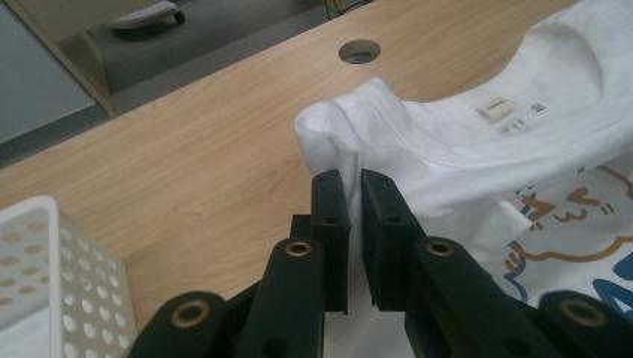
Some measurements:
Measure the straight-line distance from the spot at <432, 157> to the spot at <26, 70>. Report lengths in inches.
Around 60 inches.
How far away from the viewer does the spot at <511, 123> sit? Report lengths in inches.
Around 6 inches.
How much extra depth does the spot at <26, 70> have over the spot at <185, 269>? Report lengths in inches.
Around 35 inches.
